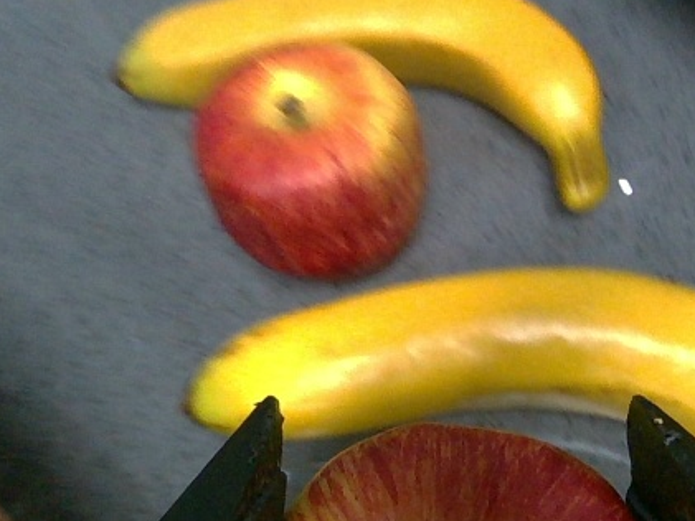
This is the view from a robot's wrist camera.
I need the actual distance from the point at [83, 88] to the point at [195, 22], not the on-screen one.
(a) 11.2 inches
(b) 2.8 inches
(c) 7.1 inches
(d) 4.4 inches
b

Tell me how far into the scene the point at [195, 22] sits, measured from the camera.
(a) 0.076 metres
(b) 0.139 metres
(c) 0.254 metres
c

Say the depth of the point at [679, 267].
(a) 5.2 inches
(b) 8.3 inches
b

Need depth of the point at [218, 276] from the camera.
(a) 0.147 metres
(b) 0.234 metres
b

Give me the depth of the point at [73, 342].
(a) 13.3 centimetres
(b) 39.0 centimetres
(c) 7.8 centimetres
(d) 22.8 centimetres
d

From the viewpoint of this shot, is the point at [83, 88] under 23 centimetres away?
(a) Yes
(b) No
b

